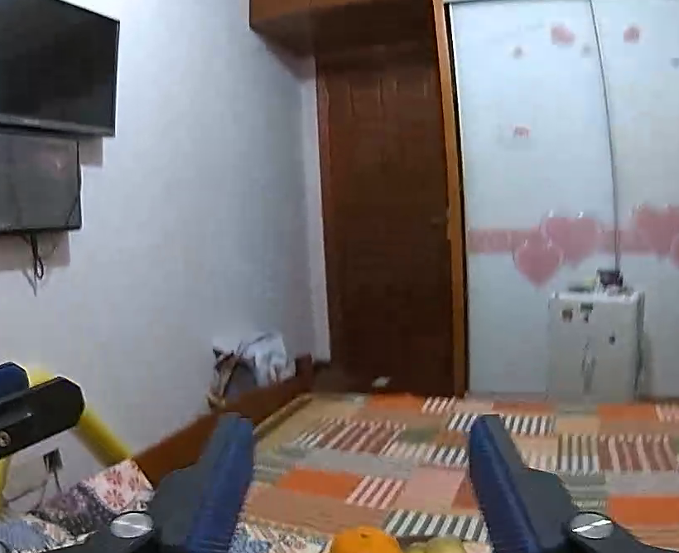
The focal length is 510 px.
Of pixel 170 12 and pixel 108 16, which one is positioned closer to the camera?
pixel 108 16

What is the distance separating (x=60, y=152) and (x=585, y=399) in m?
2.006

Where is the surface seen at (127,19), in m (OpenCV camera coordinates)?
(-0.823, -0.999, 1.687)

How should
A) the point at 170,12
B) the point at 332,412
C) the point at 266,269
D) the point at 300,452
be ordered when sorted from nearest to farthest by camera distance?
the point at 300,452 → the point at 332,412 → the point at 170,12 → the point at 266,269

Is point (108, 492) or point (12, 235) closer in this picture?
point (108, 492)

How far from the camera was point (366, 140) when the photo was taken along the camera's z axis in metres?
3.027

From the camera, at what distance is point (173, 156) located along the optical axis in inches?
78.53

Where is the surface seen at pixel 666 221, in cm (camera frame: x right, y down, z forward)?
(141.0, -25.5, 188.7)

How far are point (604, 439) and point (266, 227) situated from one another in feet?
6.696

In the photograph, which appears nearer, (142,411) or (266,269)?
(142,411)

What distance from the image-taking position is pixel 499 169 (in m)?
2.177

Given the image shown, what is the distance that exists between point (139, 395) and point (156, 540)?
1868 millimetres

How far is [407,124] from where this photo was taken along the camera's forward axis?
9.566ft

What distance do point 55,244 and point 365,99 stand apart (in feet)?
6.968

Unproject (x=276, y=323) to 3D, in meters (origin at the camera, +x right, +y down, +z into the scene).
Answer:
(-0.342, 0.256, 2.785)

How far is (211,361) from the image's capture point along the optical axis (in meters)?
2.203

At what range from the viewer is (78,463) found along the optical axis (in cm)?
144.9

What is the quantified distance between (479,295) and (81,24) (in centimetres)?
194.6

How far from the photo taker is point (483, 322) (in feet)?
7.413

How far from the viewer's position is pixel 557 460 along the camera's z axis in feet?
3.357

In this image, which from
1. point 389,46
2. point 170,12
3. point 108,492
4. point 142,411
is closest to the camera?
point 108,492

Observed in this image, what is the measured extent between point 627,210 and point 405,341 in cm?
152.2

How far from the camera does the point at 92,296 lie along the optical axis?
1582mm
